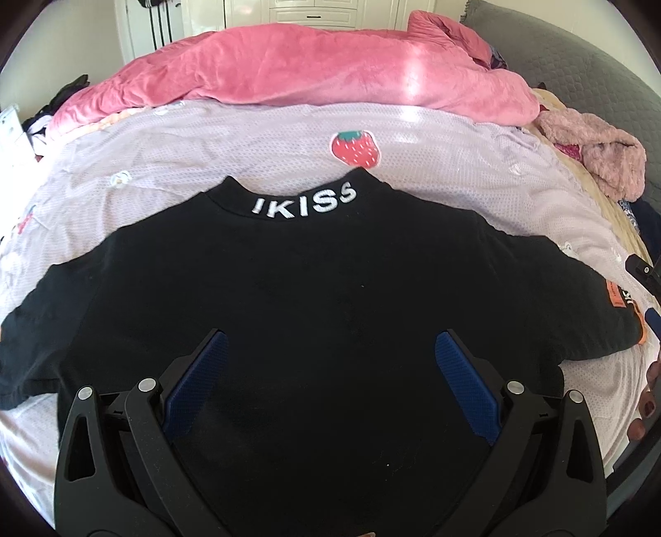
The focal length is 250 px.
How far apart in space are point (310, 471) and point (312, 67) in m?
0.465

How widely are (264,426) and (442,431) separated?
4.45 inches

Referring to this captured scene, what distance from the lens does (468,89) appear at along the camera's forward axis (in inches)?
13.34

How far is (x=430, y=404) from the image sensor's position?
13.7cm

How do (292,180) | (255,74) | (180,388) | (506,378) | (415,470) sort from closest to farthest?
(180,388)
(415,470)
(506,378)
(292,180)
(255,74)

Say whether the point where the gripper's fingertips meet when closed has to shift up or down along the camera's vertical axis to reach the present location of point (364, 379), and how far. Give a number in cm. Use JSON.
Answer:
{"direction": "down", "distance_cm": 3.8}

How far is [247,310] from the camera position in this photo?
164 millimetres

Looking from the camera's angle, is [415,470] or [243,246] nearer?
[415,470]

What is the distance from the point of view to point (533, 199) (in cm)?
26.6

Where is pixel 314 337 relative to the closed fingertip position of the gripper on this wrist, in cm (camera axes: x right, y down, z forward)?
(-1.0, 1.3, 2.9)

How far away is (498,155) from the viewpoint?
1.124 ft

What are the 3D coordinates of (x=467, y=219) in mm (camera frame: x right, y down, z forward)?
(136, -43, 224)

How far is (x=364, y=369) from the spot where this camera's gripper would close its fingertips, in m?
0.043

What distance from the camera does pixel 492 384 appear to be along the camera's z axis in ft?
0.223

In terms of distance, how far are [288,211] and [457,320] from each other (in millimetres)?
166

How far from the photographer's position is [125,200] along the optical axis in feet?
0.729

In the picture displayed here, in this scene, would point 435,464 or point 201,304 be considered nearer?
point 435,464

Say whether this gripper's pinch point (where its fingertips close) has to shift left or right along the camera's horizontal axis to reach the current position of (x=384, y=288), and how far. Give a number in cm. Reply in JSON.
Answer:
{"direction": "right", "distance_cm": 4.0}

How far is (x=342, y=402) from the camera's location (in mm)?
138

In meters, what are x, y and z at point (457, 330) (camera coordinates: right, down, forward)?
(0.094, 0.049, 0.166)

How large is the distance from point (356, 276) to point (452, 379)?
0.110 metres

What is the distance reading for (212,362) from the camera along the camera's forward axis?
94 millimetres

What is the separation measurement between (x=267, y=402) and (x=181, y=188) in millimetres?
231

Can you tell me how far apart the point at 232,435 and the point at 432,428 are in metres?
0.126

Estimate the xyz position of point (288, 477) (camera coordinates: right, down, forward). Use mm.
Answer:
(-25, 127, 109)

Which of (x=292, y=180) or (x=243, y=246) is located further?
(x=292, y=180)

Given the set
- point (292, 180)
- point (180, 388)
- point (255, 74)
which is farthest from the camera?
point (255, 74)
